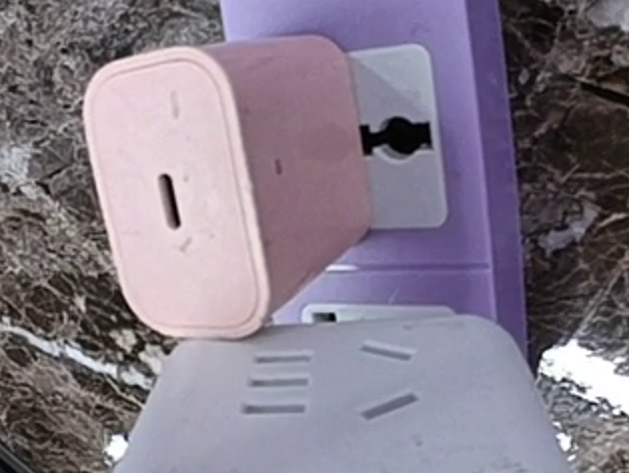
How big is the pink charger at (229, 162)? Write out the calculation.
Physical span ~ 3.9 cm
Edges: (207, 47), (260, 325)
Span in pixels = sqrt((260 - 207)**2 + (325 - 47)**2) = 283 px
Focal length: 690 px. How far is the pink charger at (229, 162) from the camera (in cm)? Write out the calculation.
Depth = focal length * physical span / span in pixels = 690 * 3.9 / 283 = 9.5 cm
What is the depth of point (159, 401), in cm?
8.7
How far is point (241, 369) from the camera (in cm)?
9.3
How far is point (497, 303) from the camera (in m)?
0.129
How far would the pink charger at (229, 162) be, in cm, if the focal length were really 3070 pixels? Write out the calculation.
Depth = focal length * physical span / span in pixels = 3070 * 3.9 / 283 = 42.3 cm
